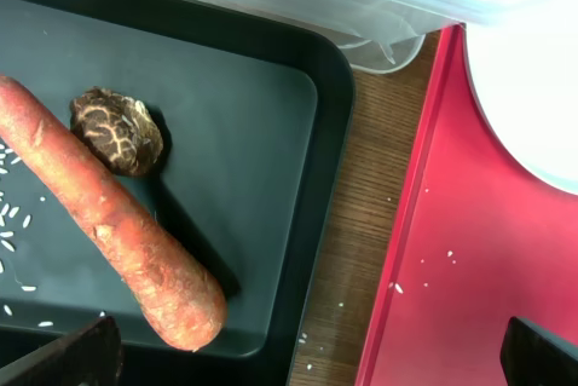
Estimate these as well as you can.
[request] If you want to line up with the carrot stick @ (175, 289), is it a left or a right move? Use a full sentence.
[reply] Compared with the jaws, the carrot stick @ (175, 289) is off to the left.
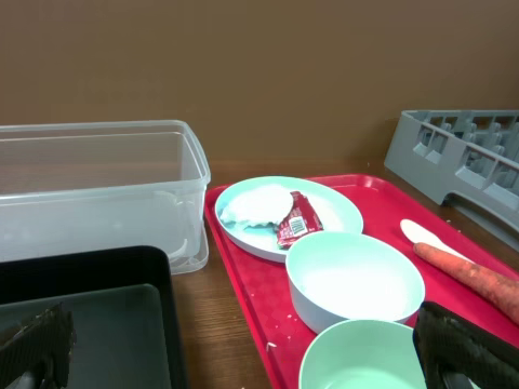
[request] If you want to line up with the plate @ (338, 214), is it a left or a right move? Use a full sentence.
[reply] Compared with the jaws, the plate @ (338, 214) is off to the right.
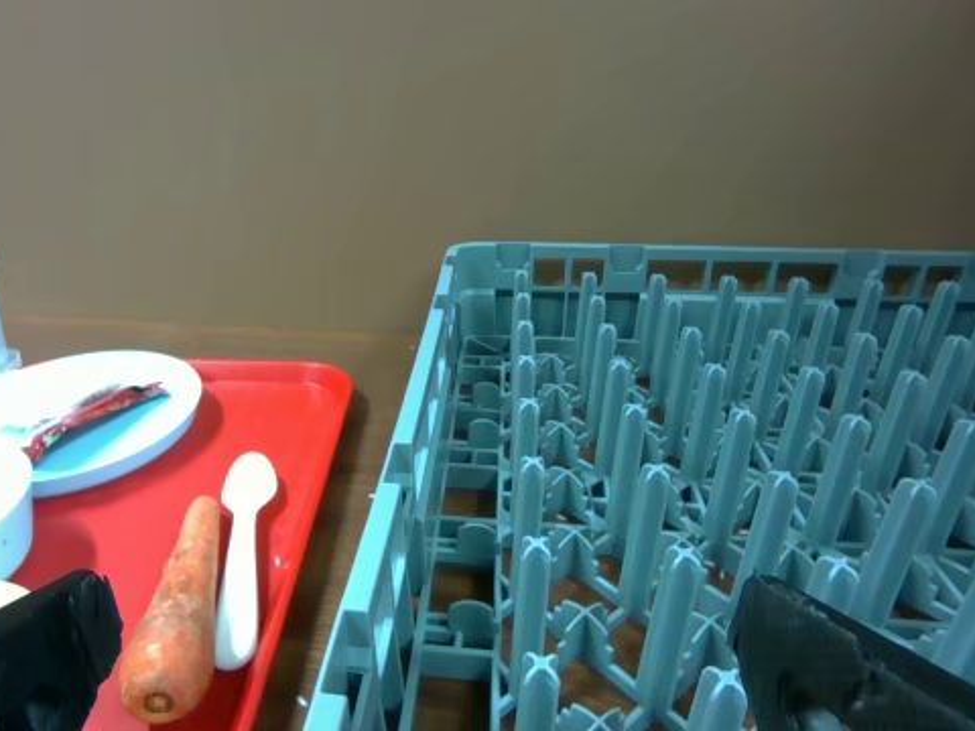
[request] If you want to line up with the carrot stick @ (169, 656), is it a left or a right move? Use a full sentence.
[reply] Compared with the jaws, the carrot stick @ (169, 656) is off to the left.
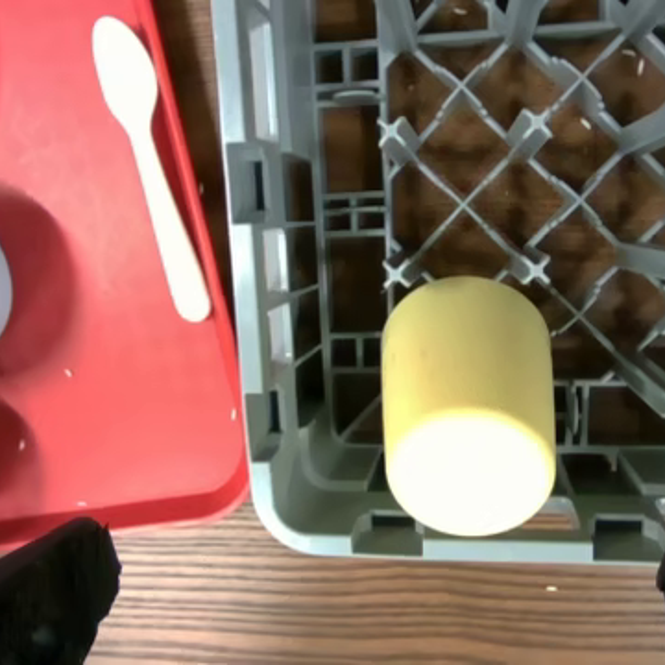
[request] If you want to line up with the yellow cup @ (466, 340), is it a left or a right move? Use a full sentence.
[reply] Compared with the jaws, the yellow cup @ (466, 340) is off to the right.
